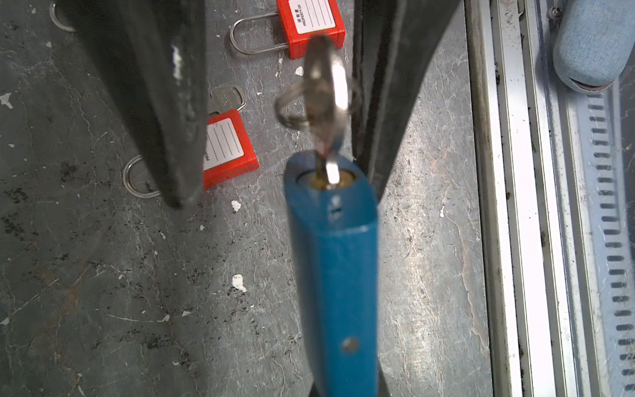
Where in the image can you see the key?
[327, 84]

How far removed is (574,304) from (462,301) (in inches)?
3.96

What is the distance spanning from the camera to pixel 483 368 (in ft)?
0.718

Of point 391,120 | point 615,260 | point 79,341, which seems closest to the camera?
point 391,120

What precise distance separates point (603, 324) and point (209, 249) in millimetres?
322

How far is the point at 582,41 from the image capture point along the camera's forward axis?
232 mm

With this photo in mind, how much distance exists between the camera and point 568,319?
22.6cm

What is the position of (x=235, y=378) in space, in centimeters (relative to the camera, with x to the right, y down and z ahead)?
(-5.5, 11.5, 21.1)

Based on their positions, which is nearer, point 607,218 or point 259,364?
point 259,364

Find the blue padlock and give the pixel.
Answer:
(339, 283)

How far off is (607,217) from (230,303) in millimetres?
324

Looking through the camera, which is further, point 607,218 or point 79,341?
point 607,218

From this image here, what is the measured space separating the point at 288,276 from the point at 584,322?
9.70 inches

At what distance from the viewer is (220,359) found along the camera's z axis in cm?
21.2

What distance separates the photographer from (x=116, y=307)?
21.5cm

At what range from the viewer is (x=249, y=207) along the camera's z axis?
229 millimetres

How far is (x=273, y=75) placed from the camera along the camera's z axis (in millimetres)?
247

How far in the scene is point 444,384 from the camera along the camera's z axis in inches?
8.49

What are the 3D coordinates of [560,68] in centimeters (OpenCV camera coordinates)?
(21.2, -10.6, 24.1)
